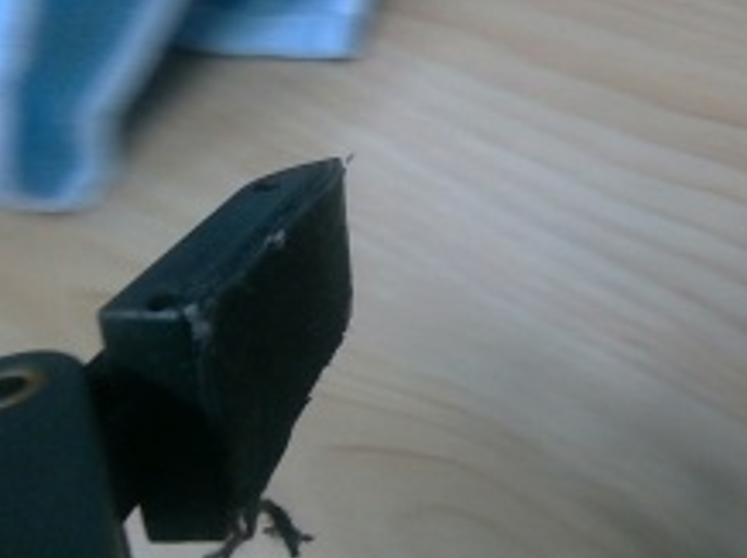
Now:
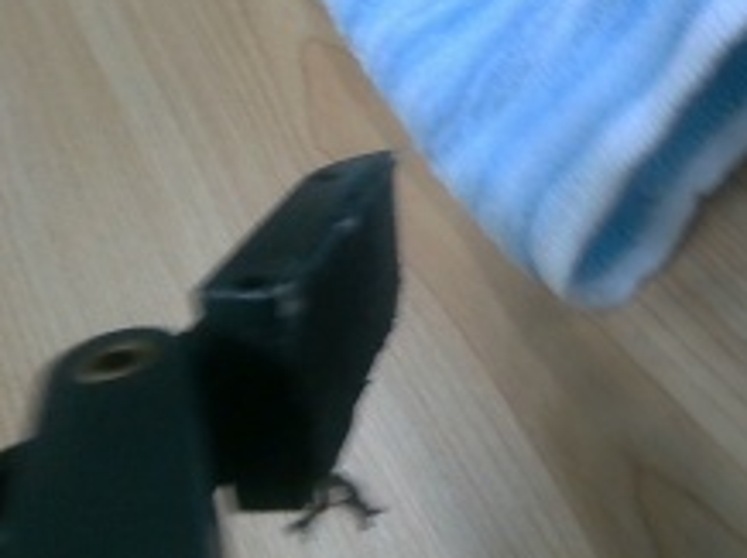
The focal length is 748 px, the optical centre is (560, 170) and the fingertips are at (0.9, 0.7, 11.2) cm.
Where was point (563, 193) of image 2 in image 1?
out of view
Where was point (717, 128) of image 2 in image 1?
[107, 72]
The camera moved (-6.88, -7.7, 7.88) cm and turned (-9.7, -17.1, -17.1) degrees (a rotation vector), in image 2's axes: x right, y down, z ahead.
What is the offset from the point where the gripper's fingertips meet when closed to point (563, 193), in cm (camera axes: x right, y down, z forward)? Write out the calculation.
In image 1: out of view, so can't triangulate
Depth ≈ 12.5 cm
Right of the camera = (x − centre x) × depth ÷ focal length = (563 − 560) × 12.5 ÷ 748 = 0.1 cm
Down from the camera = (y − centre y) × depth ÷ focal length = (193 − 170) × 12.5 ÷ 748 = 0.4 cm
From the fingertips = (right, down, depth) − fingertips = (0.1, 0.4, 12.5) − (0.9, 0.7, 11.2) = (-0.8, -0.3, 1.3) cm
If I closed now, would that point be between the fingertips? maybe
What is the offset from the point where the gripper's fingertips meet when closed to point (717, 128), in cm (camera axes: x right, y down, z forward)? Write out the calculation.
In image 1: (107, 72)
Lens distortion: small
With the camera's turn undone = (107, 72) rotated by (9.7, 17.1, 17.1) degrees = (417, -131)
Parallax in x = 417 − 717 = -300 px
Pixels from centre = 417 − 560 = -143 px
Depth = (focal length × move right − pixels from centre × move ahead) ÷ parallax = (748 × (-6.88) − (-143) × 7.88) ÷ (-300) = (-5146.24 − (-1126.84)) ÷ (-300) = -4019.4 ÷ (-300) = 13.4 cm
Right of the camera = (x − centre x) × depth ÷ focal length = (717 − 560) × 13.4 ÷ 748 = 2.8 cm
Down from the camera = (y − centre y) × depth ÷ focal length = (128 − 170) × 13.4 ÷ 748 = -0.8 cm
From the fingertips = (right, down, depth) − fingertips = (2.8, -0.8, 13.4) − (0.9, 0.7, 11.2) = (1.9, -1.5, 2.2) cm
If I closed now, would that point be between the fingertips? no
